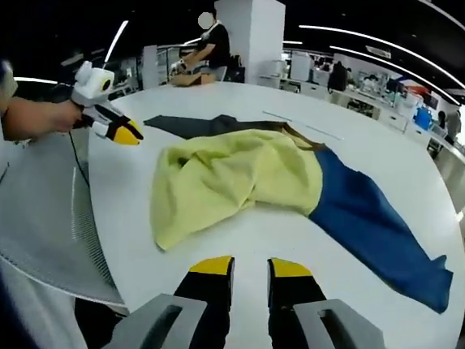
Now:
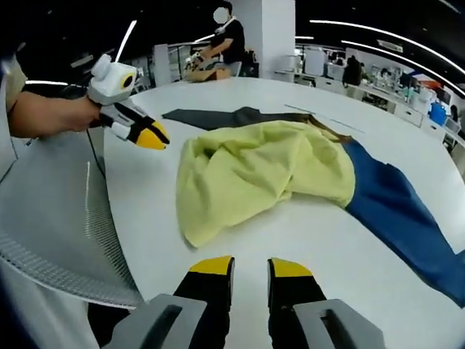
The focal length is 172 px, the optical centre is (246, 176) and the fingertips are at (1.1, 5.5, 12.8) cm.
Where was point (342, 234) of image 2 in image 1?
[303, 241]
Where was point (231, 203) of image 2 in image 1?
[196, 210]
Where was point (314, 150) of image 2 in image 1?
[282, 159]
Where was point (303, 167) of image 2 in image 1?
[270, 176]
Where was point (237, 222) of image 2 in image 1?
[200, 228]
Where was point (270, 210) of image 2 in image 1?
[233, 217]
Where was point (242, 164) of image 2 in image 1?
[211, 174]
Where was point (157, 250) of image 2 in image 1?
[133, 251]
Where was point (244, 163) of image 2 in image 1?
[213, 172]
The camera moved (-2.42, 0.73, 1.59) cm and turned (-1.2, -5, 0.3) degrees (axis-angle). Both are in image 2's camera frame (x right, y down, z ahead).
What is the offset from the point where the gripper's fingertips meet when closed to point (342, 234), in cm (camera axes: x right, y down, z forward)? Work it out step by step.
In image 1: (303, 241)
Lens distortion: too large to triangulate
Depth ≈ 16.3 cm
Right of the camera ≈ 10.6 cm
Down from the camera ≈ 6.4 cm
From the fingertips = (right, down, depth) - fingertips = (10.6, 6.4, 16.3) - (1.1, 5.5, 12.8) = (9.5, 0.9, 3.5) cm
Between the fingers? no
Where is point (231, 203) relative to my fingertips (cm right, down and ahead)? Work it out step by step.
In image 1: (196, 210)
Lens distortion: too large to triangulate
Depth ≈ 17.0 cm
Right of the camera = (x - centre x) × depth / focal length = (231 - 246) × 17.0 / 172 = -1.5 cm
Down from the camera = (y - centre y) × depth / focal length = (203 - 176) × 17.0 / 172 = 2.7 cm
From the fingertips = (right, down, depth) - fingertips = (-1.5, 2.7, 17.0) - (1.1, 5.5, 12.8) = (-2.6, -2.8, 4.2) cm
Between the fingers? no
